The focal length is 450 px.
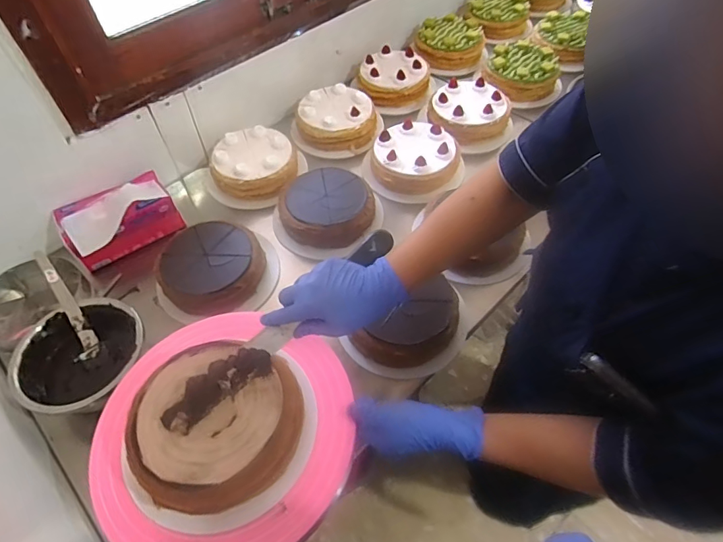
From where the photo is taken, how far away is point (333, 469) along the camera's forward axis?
0.48 meters

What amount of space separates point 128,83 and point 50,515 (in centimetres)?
66.6

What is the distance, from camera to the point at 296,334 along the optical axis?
0.51 m

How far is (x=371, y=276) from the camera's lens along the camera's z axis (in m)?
0.48

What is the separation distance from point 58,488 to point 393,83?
0.97 meters

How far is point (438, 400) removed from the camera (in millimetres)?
1433

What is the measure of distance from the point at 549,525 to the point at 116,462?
112.2cm

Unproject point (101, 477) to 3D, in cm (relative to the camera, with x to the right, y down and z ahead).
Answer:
(-27.8, 22.0, 47.9)

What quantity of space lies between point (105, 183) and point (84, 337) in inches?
12.45

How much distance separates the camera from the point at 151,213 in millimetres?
813

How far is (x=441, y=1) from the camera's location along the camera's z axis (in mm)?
1357

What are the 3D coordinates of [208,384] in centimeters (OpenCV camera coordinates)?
(-15.8, 11.8, 46.4)

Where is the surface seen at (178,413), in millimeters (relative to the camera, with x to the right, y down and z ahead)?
(-186, 145, 458)

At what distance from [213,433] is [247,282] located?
12.87 inches

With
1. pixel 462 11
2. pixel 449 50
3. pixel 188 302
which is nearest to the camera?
pixel 188 302

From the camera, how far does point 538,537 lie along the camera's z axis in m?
1.16

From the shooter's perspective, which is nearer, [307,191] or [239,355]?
[239,355]

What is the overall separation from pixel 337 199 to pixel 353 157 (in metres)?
0.21

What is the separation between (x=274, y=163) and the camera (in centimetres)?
89.6

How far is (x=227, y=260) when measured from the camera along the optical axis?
2.460ft

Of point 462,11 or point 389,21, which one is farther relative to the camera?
point 462,11

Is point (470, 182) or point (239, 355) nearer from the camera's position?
point (239, 355)

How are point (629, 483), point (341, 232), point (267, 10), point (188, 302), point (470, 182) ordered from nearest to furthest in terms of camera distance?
1. point (629, 483)
2. point (470, 182)
3. point (188, 302)
4. point (341, 232)
5. point (267, 10)
